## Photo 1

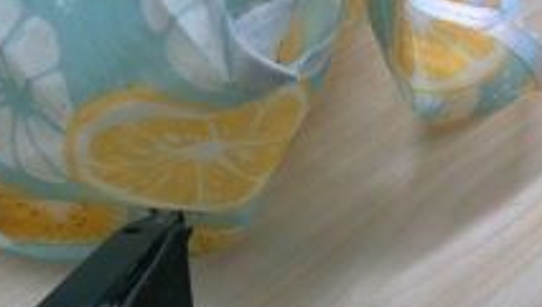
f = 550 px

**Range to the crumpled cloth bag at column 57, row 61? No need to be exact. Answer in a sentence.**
It's about 11 cm away.

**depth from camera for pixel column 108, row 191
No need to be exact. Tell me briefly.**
13 cm from the camera.

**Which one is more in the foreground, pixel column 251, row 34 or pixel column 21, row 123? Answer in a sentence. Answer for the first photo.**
Pixel column 251, row 34 sits closer.

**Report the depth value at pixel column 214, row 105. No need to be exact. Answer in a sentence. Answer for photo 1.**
The depth is 10 cm.

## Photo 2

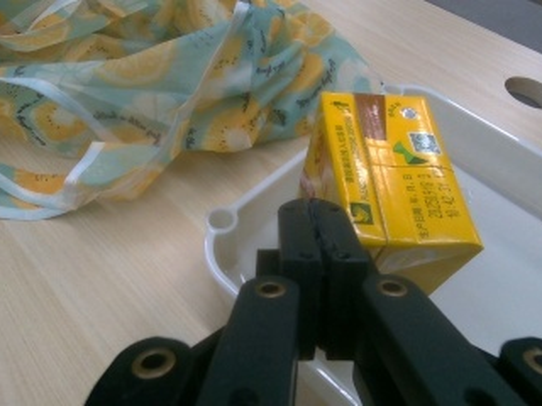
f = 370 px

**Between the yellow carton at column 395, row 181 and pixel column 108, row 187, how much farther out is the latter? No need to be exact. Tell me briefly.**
7 cm farther.

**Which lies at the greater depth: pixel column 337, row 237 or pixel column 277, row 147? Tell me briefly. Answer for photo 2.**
Farther: pixel column 277, row 147

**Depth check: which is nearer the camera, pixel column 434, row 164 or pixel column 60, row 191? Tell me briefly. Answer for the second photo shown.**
pixel column 434, row 164

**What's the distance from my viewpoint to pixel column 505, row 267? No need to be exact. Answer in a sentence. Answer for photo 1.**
Pixel column 505, row 267 sits about 15 cm away.

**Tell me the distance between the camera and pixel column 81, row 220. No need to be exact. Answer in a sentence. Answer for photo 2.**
Its depth is about 23 cm.

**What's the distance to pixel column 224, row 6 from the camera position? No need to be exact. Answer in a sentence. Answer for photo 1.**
It's about 9 cm away.

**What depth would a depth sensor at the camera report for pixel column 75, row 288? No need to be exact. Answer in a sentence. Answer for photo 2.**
It's roughly 20 cm from the lens.

